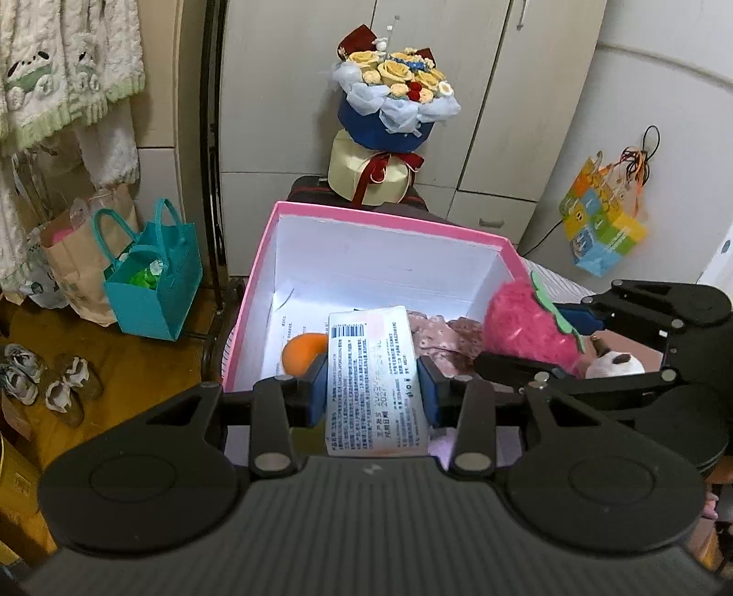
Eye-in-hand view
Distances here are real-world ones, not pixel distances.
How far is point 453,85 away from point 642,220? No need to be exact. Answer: As the crow flies, point 453,85 to point 642,220 is 60 centimeters.
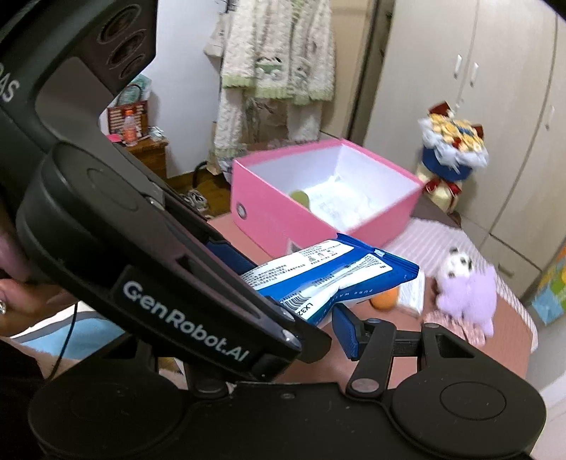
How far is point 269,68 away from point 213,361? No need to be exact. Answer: As the crow flies, point 269,68 to point 213,361 is 114 centimeters.
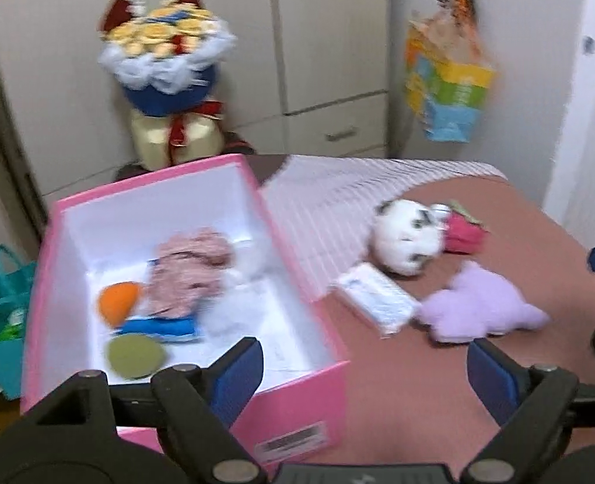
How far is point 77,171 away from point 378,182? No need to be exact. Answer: As the crow flies, point 77,171 to point 378,182 is 79 centimeters.
